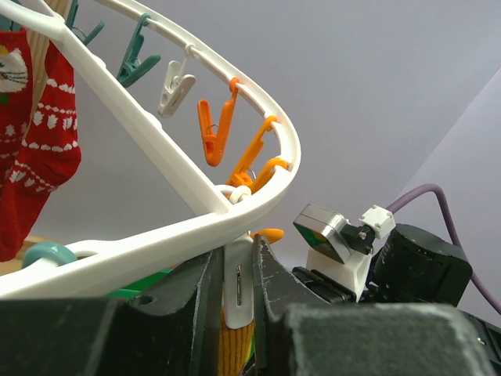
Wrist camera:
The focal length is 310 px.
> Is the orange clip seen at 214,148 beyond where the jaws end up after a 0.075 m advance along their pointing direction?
yes
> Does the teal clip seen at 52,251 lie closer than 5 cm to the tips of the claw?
no
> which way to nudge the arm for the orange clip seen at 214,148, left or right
left
